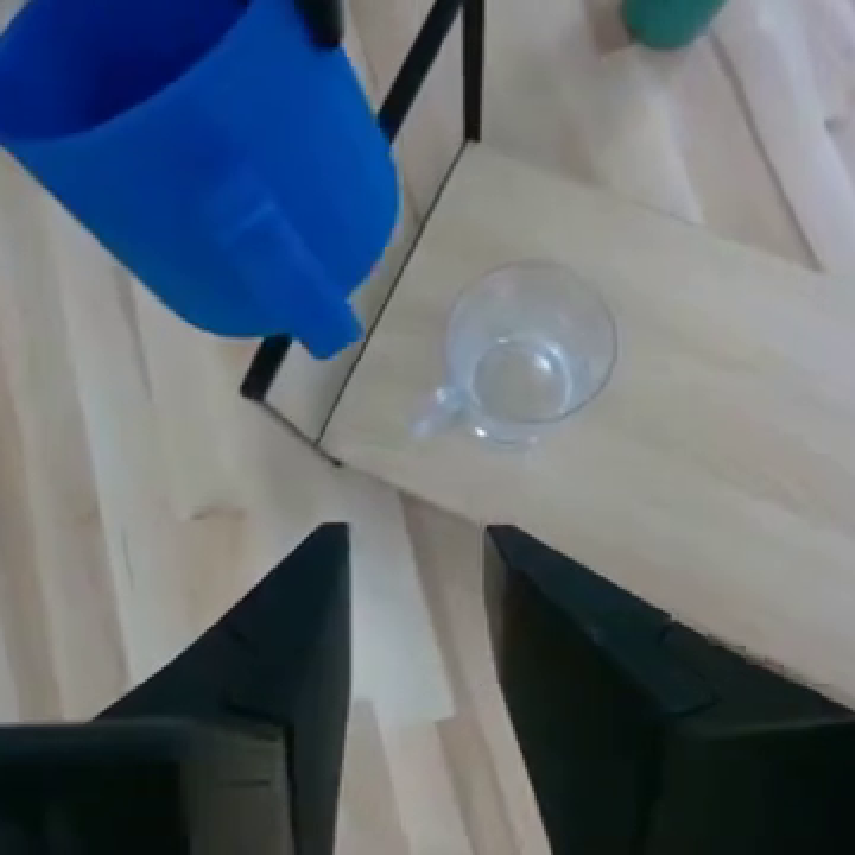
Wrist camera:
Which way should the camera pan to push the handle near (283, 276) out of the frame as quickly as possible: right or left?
Right
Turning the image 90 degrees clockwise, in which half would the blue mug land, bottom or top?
Top
